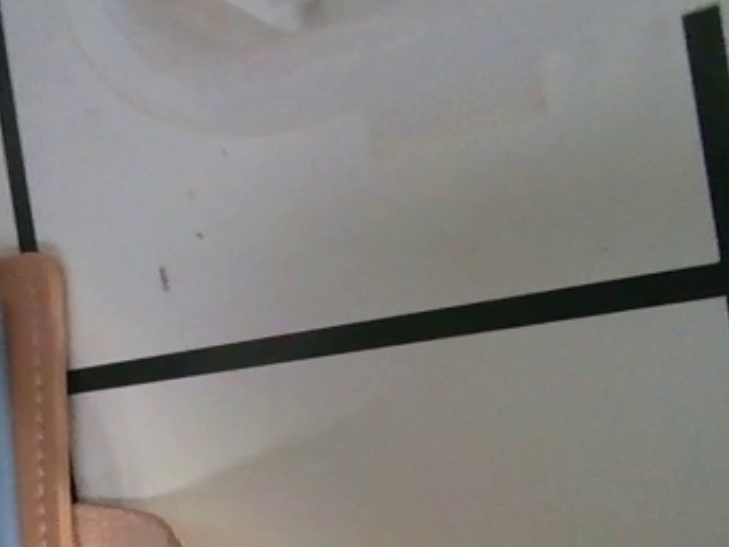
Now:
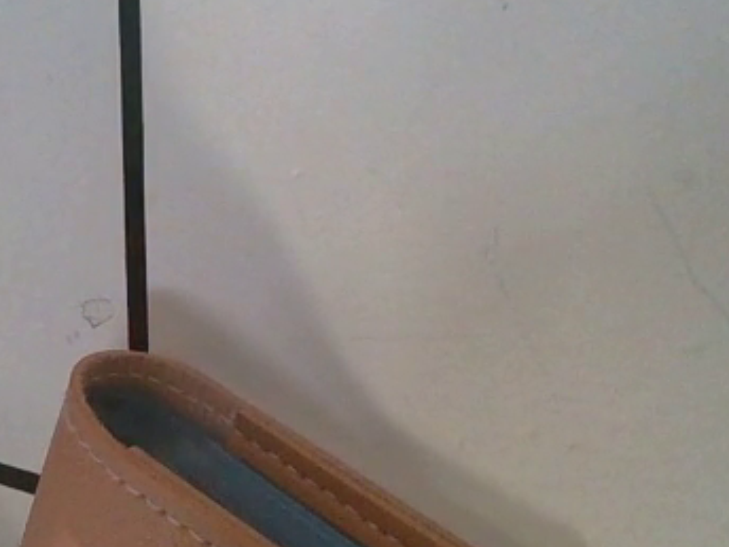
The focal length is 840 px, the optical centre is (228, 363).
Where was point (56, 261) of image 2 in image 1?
out of view
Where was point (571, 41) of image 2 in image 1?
out of view
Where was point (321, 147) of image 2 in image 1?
out of view
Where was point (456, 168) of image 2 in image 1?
out of view
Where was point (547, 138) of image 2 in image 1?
out of view
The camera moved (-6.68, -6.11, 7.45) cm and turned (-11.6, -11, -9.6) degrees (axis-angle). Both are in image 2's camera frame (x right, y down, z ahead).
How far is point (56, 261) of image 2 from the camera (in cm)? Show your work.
Same point in image 1: out of view, so can't triangulate
Estimated depth ~ 12.8 cm
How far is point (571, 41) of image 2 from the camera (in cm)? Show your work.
Same point in image 1: out of view, so can't triangulate
Estimated depth ~ 7.8 cm
